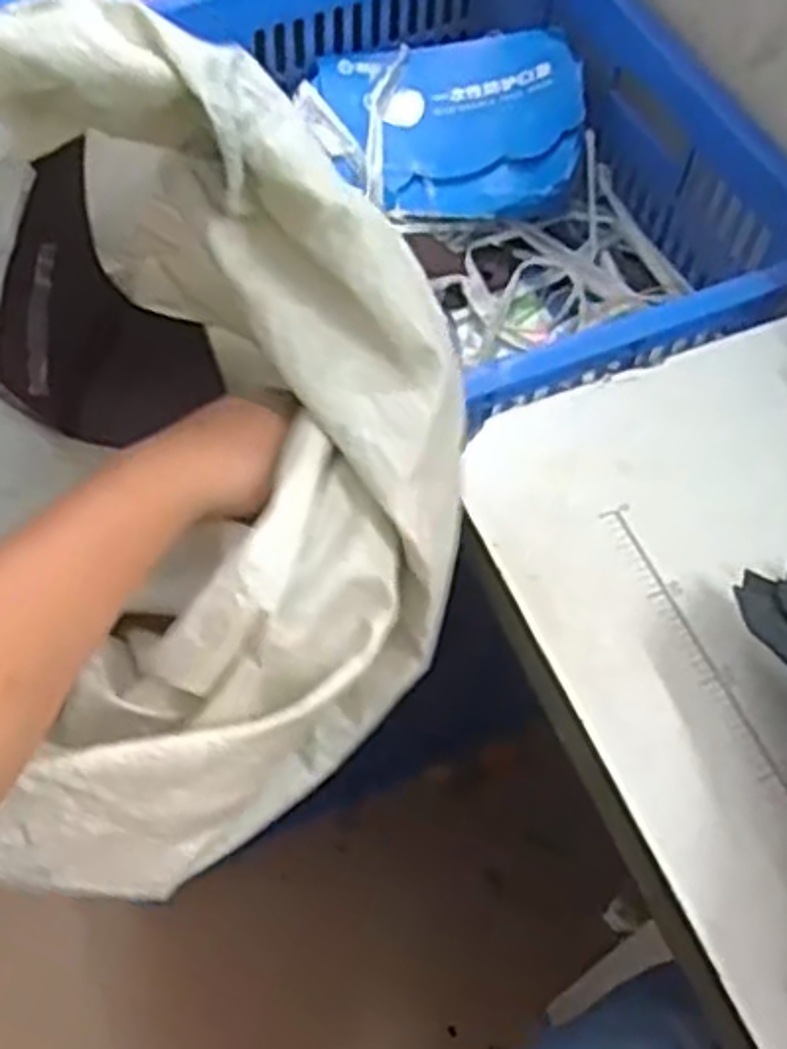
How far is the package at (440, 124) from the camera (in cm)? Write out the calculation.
Endpoints: (305, 118), (584, 81)
Actual size ≈ 22.0 cm
Size in the image = √((584 − 305)² + (118 − 81)²) = 281 px
Focal length ≈ 1100 px
Depth = focal length × actual size / size in the image = 1100 × 22.0 / 281 = 86.1 cm
